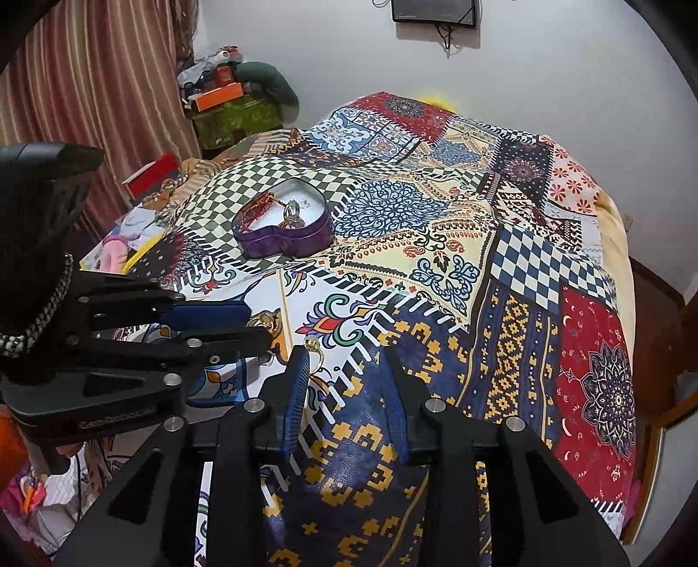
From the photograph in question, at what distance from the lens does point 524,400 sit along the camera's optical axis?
0.139m

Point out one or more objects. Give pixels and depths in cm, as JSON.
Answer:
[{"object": "bedspread", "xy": [502, 270], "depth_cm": 21.0}]

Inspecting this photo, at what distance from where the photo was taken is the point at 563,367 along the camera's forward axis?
0.512ft

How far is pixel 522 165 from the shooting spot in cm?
47.0

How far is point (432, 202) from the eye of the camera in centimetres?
28.9

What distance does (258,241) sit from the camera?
0.245 metres

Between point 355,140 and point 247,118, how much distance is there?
1219 mm

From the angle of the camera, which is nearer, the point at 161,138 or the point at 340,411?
the point at 340,411

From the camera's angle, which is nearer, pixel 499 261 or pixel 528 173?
pixel 499 261

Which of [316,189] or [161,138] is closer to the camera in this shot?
[316,189]

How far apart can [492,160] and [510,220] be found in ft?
1.006

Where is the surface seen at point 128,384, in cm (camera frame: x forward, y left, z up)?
(7.4, 7.9, -3.6)

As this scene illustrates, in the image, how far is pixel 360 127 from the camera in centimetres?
51.7

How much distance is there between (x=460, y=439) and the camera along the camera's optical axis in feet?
0.197

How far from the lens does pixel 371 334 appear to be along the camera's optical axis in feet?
0.510

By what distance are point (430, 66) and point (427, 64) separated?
1.7 centimetres

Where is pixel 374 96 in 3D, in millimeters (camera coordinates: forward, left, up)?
(613, -98, 539)

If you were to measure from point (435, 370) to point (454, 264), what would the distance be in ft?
0.305
